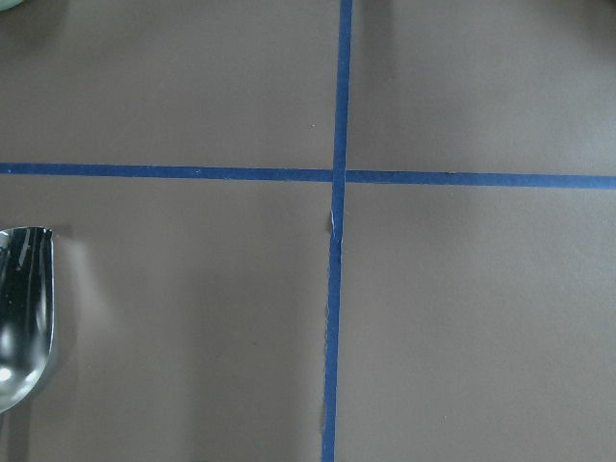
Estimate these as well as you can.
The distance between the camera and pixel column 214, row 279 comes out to 36.8 centimetres.
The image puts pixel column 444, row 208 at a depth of 35.7 centimetres.
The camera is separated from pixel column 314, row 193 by 36.6 centimetres.
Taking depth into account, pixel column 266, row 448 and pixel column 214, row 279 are 14.1 centimetres apart.
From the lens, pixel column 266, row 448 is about 35.6 centimetres away.
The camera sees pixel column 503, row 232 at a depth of 35.2 centimetres.
